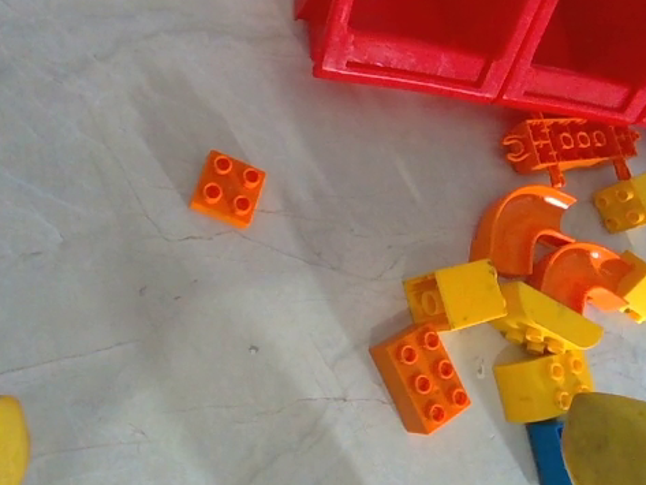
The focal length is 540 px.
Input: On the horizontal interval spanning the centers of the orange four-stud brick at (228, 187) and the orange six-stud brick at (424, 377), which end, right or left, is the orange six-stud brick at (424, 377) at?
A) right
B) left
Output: A)
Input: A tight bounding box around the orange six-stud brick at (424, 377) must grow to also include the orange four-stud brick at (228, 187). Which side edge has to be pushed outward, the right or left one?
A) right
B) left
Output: B)
